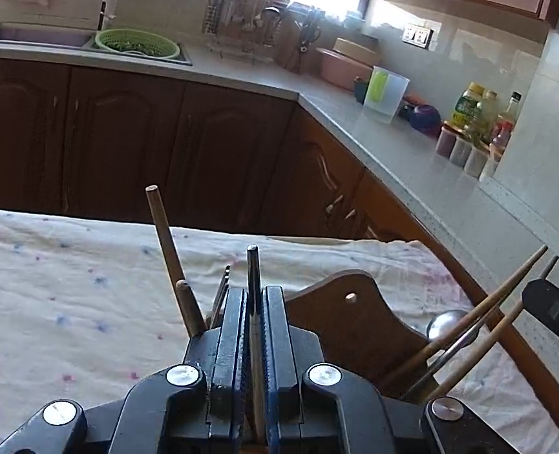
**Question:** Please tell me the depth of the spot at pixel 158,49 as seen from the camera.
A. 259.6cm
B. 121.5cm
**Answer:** B

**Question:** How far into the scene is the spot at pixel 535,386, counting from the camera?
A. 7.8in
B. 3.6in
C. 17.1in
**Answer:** C

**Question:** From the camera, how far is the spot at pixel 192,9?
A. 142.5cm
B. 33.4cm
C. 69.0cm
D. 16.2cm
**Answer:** A

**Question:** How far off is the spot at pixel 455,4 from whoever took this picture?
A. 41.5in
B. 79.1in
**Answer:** A

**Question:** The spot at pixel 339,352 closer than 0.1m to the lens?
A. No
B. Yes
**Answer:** A

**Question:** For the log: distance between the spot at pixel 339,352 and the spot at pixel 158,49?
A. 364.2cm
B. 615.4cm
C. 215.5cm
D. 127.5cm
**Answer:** D

